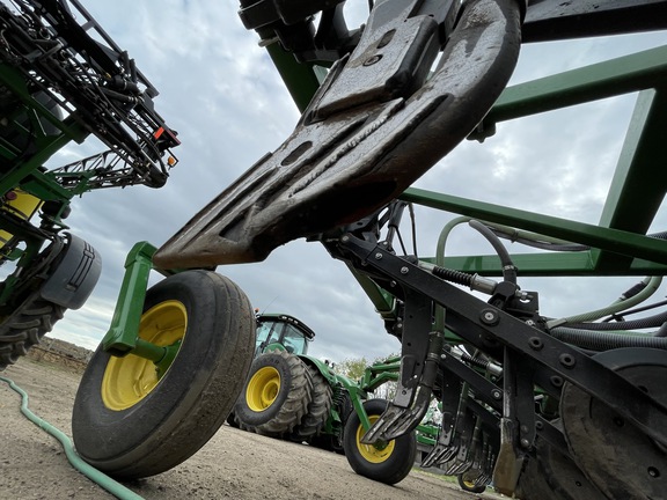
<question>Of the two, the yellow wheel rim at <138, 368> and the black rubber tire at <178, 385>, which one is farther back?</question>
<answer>yellow wheel rim</answer>
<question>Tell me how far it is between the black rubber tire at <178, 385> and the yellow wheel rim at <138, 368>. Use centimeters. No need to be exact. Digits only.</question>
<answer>39</answer>
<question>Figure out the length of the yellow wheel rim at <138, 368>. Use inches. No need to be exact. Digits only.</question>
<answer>17</answer>
